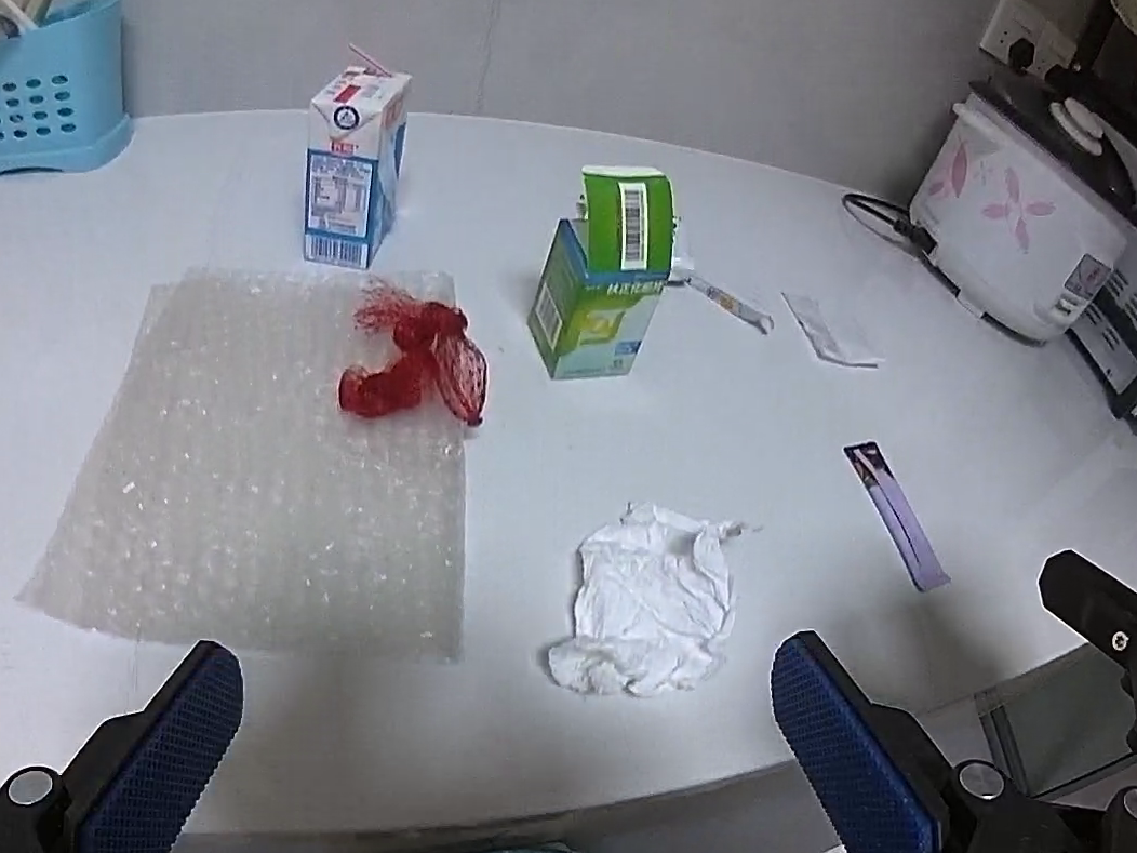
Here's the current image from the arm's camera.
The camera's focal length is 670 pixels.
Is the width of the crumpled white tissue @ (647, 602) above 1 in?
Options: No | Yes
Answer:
Yes
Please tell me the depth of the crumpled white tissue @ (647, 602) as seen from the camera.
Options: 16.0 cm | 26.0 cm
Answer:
26.0 cm
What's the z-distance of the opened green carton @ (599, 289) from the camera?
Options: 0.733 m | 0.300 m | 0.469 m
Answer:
0.300 m
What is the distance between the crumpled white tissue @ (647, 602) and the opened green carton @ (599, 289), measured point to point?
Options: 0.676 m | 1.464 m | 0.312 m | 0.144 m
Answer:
0.144 m
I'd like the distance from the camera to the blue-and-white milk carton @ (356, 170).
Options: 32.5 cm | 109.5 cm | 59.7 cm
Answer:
32.5 cm
